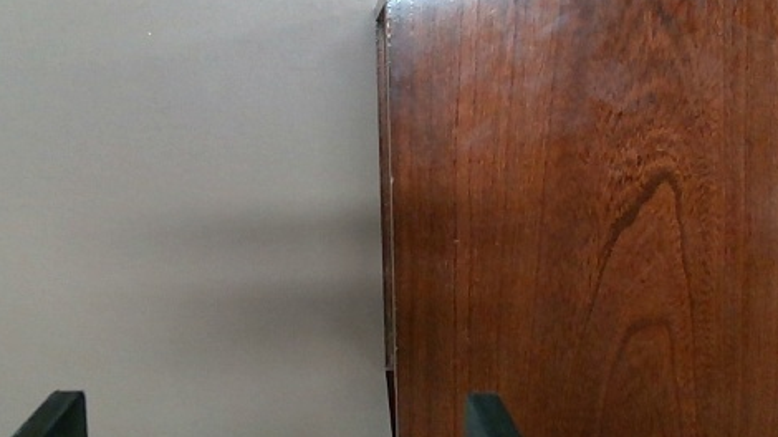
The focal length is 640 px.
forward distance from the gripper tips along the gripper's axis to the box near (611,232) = 213 millimeters
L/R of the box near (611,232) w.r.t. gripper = right
